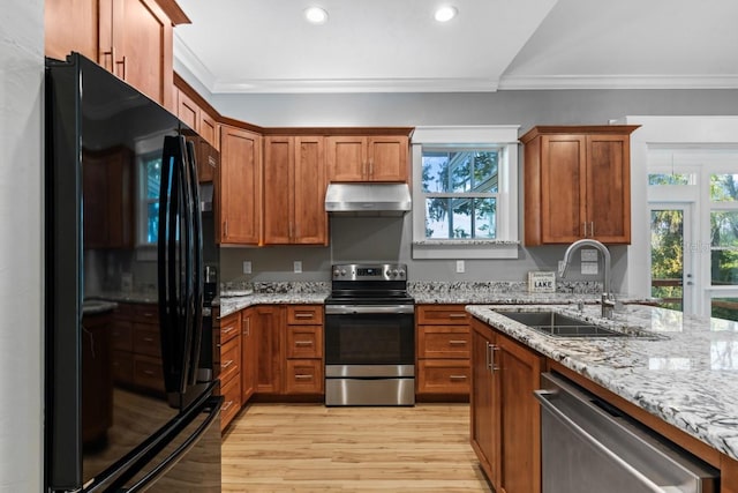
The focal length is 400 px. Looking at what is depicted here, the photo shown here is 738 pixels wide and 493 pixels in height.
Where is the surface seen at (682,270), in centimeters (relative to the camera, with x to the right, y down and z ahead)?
(329, 25, 424)

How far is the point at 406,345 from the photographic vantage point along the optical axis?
3.32 metres

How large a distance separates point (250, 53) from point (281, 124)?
2.44 ft

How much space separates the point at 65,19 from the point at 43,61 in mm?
537

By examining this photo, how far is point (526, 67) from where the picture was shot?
376 centimetres

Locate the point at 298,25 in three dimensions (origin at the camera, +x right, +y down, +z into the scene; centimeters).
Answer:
(-51, -159, 292)

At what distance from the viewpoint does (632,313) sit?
2.00m

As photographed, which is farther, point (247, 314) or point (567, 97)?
point (567, 97)

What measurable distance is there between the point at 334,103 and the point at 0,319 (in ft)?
11.6

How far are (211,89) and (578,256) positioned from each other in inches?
154

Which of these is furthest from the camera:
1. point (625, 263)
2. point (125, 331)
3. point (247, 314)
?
point (625, 263)

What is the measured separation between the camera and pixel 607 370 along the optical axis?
1.06 m

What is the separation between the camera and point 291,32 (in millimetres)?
3012

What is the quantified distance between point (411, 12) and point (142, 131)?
226 centimetres

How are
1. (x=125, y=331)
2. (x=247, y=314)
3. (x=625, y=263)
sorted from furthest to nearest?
1. (x=625, y=263)
2. (x=247, y=314)
3. (x=125, y=331)

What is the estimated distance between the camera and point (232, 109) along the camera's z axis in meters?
3.96

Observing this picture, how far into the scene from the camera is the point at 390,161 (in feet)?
12.0

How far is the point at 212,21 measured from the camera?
9.37 feet

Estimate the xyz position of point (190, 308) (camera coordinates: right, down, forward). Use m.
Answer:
(-0.58, 0.20, 1.31)

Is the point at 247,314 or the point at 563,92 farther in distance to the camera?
the point at 563,92

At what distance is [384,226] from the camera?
13.0ft

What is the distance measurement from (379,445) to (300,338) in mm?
1089

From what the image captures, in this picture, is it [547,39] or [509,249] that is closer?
[547,39]
